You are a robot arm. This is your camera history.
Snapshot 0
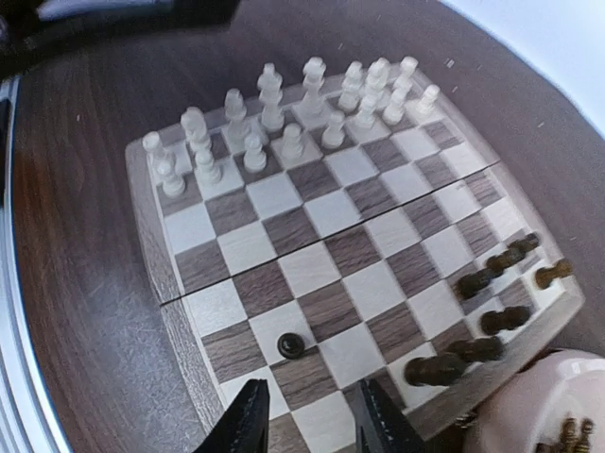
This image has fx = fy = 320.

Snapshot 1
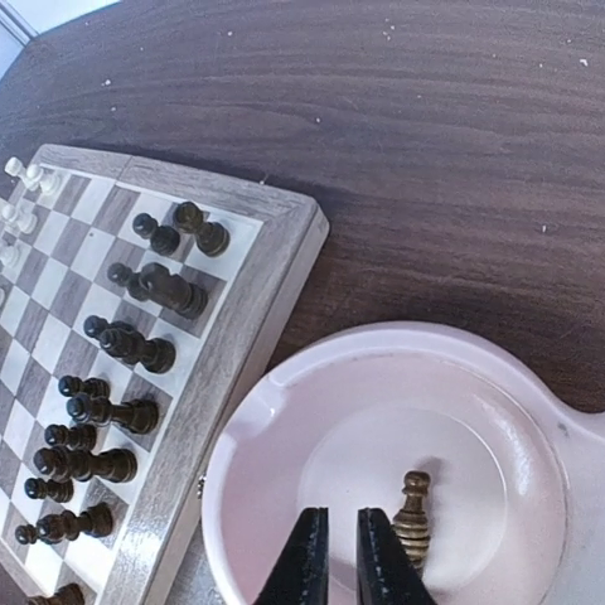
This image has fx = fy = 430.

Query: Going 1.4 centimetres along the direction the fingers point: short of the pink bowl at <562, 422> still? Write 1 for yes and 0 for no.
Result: 1
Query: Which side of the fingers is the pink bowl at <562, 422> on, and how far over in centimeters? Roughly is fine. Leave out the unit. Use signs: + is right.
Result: +7
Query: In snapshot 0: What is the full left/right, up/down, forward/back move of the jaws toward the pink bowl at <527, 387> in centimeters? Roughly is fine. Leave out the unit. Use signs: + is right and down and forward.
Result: [+14, +7, +4]
